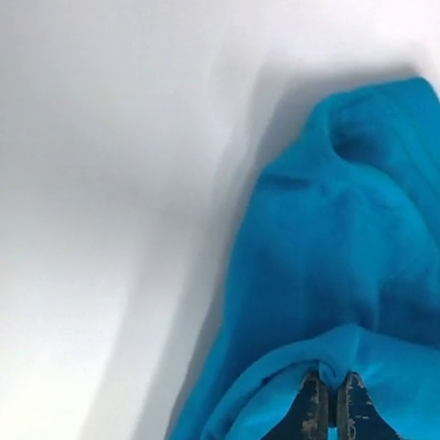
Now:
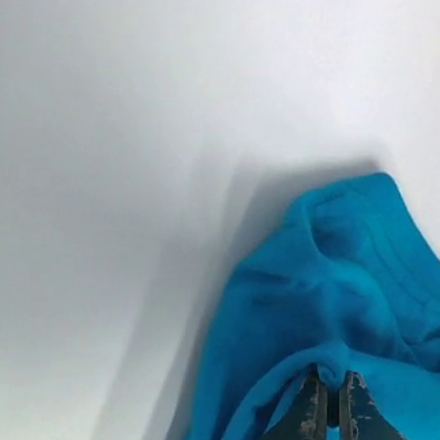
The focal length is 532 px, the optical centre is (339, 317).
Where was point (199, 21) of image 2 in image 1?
out of view
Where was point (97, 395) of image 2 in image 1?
[236, 43]
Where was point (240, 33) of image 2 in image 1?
out of view
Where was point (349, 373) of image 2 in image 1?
on the gripper
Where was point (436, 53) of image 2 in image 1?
out of view
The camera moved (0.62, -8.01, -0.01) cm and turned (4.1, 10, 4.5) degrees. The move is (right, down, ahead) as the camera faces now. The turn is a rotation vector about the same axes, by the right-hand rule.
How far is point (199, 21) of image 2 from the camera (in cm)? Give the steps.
Match in image 1: out of view, so can't triangulate
Estimated depth ≈ 12.6 cm
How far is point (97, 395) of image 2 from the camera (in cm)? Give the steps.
Match in image 1: (236, 43)
Lens distortion: small
Without the rotation = (236, 43) rotated by (-4.1, -10, -4.5) degrees = (120, 89)
Shift in y = 89 - 395 = -306 px
Pixels from centre = 89 - 317 = -228 px
Depth = (focal length * move down - pixels from centre * move ahead) / shift = (532 * (-8.01) - (-228) * (-0.01)) / (-306) = (-4261.32 - 2.28) / (-306) = -4263.6 / (-306) = 13.9 cm
